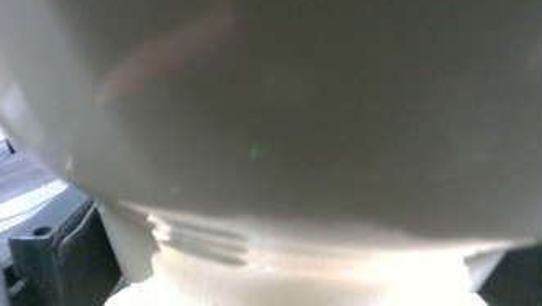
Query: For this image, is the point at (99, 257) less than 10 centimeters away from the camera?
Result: yep
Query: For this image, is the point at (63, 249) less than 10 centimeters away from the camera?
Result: yep
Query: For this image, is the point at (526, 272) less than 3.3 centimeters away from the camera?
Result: nope
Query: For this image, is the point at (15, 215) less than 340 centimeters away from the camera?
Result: yep
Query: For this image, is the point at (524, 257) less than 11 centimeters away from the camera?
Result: yep
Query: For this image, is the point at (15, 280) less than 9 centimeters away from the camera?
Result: yep
